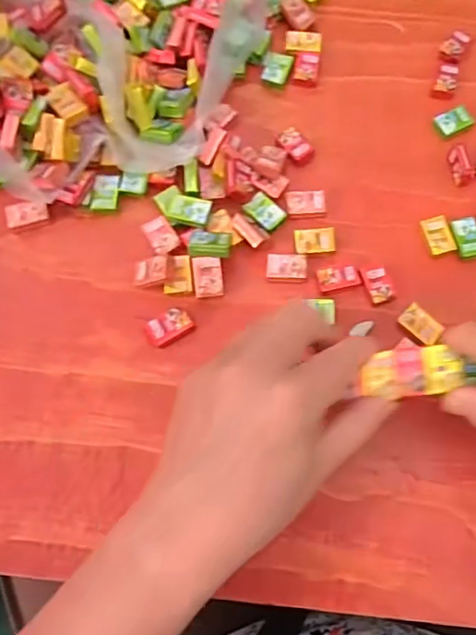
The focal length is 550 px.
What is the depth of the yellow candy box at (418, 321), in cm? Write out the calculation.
Endpoints: (402, 311), (439, 342)
True size: about 2.9 cm
Size in pixels = sqrt((439 - 402)^2 + (342 - 311)^2) = 48 px
Distance from the camera = focal length * true size / size in pixels = 550 * 2.9 / 48 = 33.2 cm
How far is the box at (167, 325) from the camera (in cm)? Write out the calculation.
Endpoints: (148, 339), (191, 317)
True size: about 2.9 cm
Size in pixels = sqrt((191 - 148)^2 + (339 - 317)^2) = 48 px
Distance from the camera = focal length * true size / size in pixels = 550 * 2.9 / 48 = 33.2 cm
